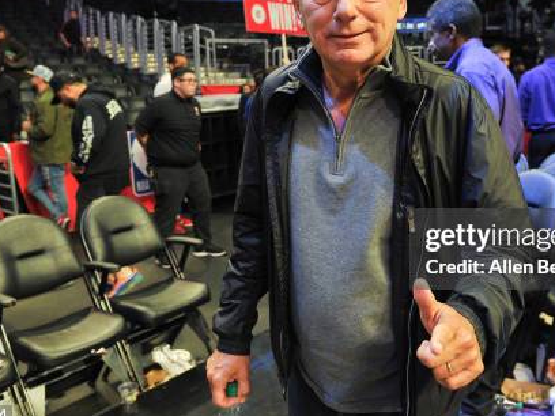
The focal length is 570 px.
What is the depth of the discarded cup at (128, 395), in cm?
277.9
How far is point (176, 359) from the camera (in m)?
3.04
